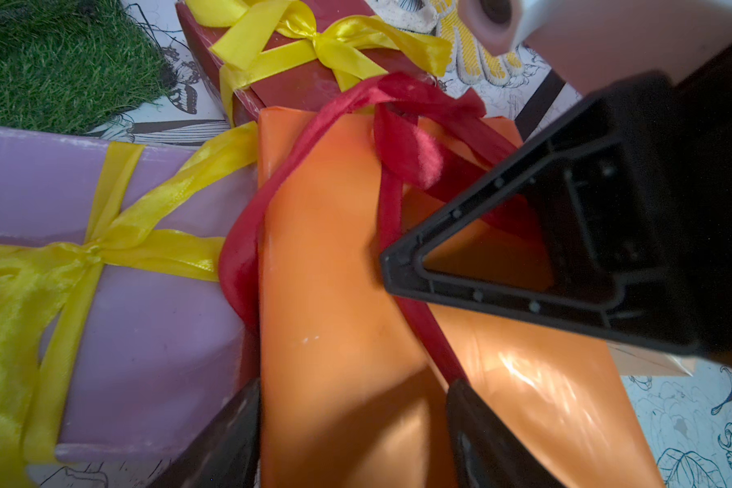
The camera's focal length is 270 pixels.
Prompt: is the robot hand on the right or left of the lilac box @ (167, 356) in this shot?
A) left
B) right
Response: B

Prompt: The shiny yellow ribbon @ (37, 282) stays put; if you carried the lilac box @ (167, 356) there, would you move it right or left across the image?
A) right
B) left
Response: B

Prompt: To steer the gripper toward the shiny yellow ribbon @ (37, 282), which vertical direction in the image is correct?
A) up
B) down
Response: A

